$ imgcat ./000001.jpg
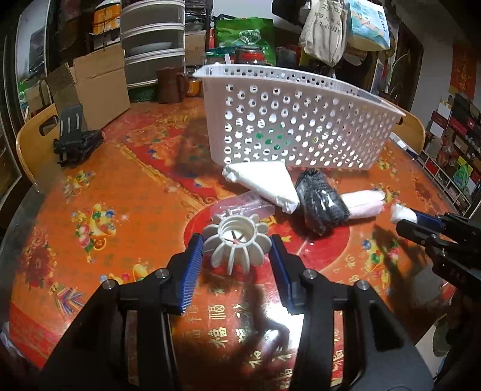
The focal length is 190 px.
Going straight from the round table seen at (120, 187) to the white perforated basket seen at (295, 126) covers 230 mm.
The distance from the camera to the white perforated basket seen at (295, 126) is 188 mm.
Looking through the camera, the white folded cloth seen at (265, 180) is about 194 mm away.
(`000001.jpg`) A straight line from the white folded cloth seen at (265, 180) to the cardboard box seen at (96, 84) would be 445 mm long.
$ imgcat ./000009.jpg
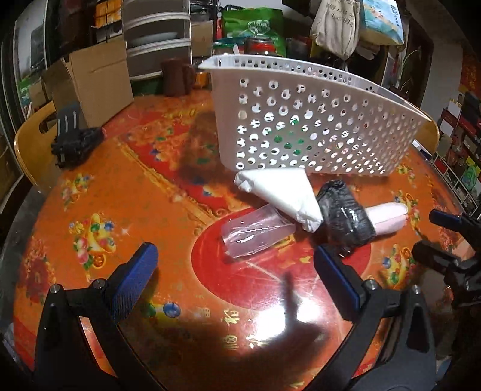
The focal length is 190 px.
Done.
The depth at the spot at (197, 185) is 206 mm.
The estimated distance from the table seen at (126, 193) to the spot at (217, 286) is 151 mm.
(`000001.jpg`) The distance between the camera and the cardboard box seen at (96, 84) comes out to 291 mm.
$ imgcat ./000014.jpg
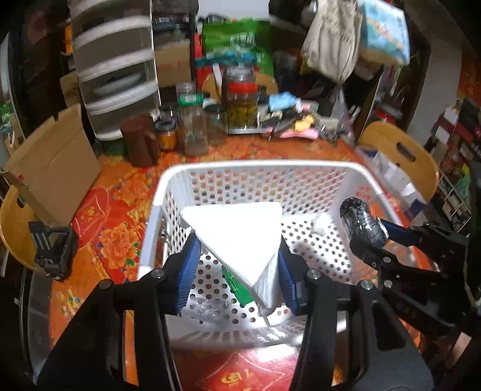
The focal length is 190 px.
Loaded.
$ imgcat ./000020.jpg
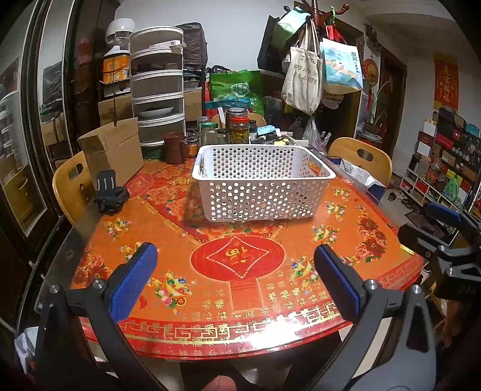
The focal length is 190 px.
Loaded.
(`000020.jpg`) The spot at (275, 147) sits 522 mm from the camera.
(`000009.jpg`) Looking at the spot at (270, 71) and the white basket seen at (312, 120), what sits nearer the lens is the spot at (270, 71).
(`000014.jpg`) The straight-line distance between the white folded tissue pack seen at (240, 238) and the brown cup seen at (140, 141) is 375 mm.
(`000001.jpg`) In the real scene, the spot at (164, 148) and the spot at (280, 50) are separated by 1166 mm, point to point.
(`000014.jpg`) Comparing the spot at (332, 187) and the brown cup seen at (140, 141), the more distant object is the brown cup seen at (140, 141).
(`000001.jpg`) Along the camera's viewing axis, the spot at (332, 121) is 181 mm out.
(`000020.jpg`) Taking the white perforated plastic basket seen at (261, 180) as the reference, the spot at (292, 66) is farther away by 510 mm.
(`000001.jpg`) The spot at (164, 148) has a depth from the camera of 285 mm.
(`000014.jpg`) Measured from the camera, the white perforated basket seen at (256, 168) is 249 mm away.
